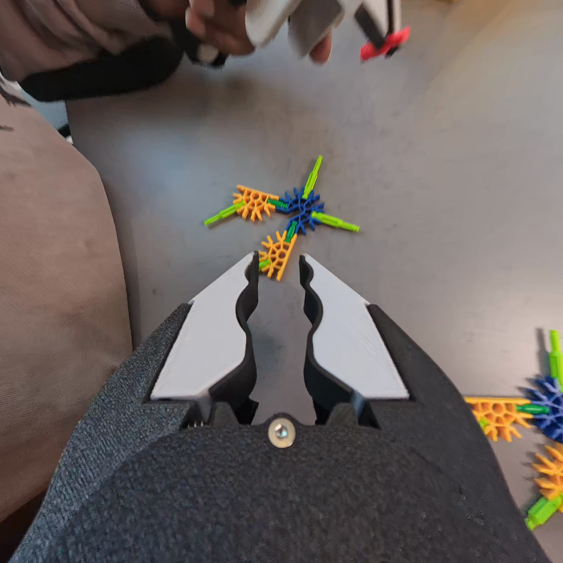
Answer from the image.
Prompt: What's the camera's distance to the point at x=502, y=128?
Response: 0.175 meters

Prompt: What's the camera's distance to the point at x=132, y=313?
Response: 0.198 meters

Prompt: What's the camera's distance to the point at x=96, y=254?
Response: 0.176 meters

